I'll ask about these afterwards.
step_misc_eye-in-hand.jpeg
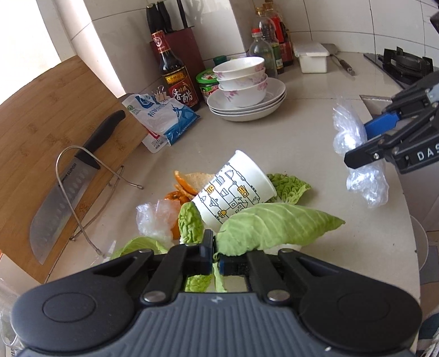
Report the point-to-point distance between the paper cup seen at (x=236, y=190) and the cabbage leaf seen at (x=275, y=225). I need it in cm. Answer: 11.1
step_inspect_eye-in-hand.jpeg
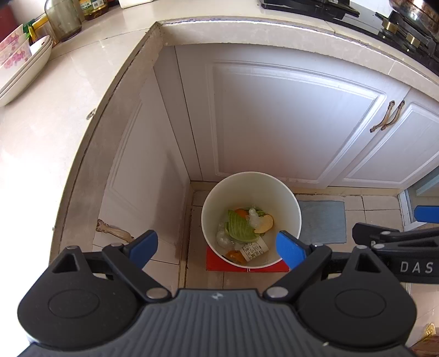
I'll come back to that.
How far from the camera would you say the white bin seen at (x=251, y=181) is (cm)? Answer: 54.5
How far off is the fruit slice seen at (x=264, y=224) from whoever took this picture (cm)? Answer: 67.1
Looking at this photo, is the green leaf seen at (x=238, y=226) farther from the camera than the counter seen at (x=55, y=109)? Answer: yes
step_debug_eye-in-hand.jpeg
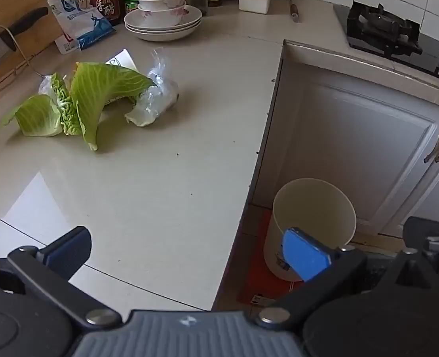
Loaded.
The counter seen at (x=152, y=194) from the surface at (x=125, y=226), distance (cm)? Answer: 5.1
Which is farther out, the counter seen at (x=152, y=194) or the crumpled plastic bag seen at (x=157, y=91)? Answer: crumpled plastic bag
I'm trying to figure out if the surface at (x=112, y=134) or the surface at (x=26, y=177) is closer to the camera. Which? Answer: surface at (x=26, y=177)
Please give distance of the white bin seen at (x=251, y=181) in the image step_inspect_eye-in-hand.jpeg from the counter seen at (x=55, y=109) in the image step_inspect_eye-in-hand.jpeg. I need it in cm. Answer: 47.4
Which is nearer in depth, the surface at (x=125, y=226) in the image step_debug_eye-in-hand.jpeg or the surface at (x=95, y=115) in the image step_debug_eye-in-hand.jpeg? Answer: surface at (x=125, y=226) in the image step_debug_eye-in-hand.jpeg
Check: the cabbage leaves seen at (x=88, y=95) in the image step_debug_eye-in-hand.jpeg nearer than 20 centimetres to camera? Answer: no
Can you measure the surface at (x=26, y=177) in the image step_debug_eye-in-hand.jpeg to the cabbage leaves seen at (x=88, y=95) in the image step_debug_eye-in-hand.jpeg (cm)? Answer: 13.9
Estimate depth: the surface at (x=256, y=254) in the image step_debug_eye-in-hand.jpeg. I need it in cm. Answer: 95.3
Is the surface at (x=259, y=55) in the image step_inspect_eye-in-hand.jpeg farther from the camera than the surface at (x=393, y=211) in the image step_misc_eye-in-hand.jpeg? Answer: yes
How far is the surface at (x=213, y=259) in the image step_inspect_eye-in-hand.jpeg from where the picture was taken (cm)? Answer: 71.8
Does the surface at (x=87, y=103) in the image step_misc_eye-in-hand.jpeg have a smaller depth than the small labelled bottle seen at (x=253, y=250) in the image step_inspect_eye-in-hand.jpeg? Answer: yes
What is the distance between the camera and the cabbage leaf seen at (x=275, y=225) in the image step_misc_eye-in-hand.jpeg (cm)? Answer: 11.2
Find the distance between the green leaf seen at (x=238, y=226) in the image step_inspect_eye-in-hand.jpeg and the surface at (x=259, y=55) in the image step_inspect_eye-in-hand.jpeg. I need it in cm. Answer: 52.0
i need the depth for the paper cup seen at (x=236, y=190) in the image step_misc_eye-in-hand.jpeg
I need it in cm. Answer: 22.2
